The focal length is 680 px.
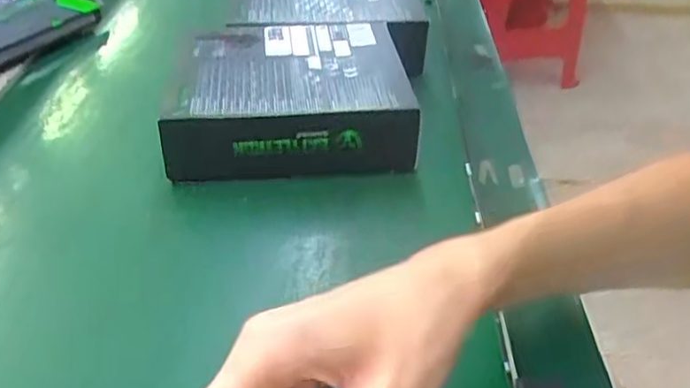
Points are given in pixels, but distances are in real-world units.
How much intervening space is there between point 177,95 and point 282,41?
117 millimetres

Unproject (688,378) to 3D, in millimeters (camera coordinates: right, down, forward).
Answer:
(630, 340, 1267)

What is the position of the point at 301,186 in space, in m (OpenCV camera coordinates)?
(-0.033, -0.006, 0.503)

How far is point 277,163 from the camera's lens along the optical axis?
0.490 meters

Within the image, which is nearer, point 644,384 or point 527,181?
point 527,181

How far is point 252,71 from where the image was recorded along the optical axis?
0.516 meters

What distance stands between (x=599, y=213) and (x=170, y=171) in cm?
28.7

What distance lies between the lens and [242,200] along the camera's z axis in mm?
503

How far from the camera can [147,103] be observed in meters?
0.475

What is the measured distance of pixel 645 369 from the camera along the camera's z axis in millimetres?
1271

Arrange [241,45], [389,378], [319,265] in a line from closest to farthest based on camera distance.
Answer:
[389,378], [319,265], [241,45]

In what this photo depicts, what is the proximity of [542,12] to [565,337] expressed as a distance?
1980mm

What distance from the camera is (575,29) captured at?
2.306 m

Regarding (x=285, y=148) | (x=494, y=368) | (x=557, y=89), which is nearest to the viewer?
(x=494, y=368)

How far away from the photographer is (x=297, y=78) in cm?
51.6

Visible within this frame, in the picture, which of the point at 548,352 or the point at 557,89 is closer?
the point at 548,352

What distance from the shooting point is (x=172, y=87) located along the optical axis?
48.6 cm

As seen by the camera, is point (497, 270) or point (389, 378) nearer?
point (389, 378)

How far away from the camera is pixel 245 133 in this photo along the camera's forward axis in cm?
47.5

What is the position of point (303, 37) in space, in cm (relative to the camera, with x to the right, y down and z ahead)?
(-3.4, -12.9, 56.1)

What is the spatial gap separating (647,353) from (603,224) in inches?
41.98

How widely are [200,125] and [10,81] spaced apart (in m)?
0.248

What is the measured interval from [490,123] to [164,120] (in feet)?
0.994
